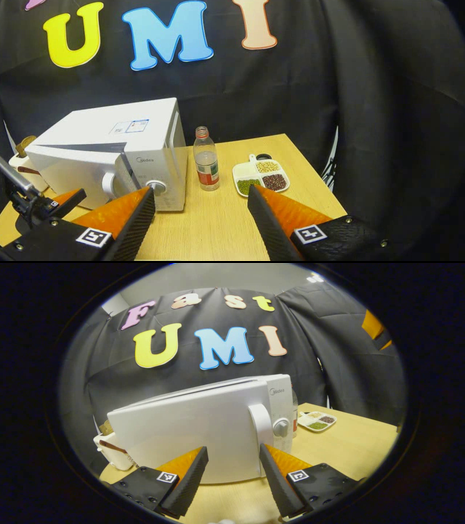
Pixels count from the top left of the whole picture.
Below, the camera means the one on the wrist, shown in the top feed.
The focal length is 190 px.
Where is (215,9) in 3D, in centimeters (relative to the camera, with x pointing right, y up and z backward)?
(-4.4, 54.5, -59.8)

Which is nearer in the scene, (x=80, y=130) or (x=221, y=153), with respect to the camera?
(x=80, y=130)

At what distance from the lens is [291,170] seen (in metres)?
0.567

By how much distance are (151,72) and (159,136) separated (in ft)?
1.505

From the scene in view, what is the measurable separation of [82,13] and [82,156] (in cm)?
71.1

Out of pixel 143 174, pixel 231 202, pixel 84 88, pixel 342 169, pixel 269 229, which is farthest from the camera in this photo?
pixel 342 169

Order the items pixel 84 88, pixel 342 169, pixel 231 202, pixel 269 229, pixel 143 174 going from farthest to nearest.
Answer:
pixel 342 169
pixel 84 88
pixel 231 202
pixel 143 174
pixel 269 229

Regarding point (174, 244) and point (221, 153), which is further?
point (221, 153)

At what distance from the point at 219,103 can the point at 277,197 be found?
67.9cm

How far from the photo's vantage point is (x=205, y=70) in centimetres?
70.7

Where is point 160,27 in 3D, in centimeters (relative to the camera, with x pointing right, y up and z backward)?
(-26.5, 45.5, -58.4)

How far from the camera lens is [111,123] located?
1.318ft

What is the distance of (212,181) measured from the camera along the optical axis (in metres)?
0.497

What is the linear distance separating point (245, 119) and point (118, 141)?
58.1 cm

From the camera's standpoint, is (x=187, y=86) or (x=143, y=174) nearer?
(x=143, y=174)

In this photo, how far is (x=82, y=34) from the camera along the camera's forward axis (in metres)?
0.484

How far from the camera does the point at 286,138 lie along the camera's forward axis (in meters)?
0.754

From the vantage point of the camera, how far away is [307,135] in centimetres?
89.6

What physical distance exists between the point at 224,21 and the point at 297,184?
0.714 m

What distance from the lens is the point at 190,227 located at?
0.390 meters

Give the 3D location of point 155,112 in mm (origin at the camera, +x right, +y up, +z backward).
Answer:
(-203, 52, -458)

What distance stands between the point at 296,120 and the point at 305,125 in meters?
0.063

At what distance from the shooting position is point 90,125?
1.286 ft
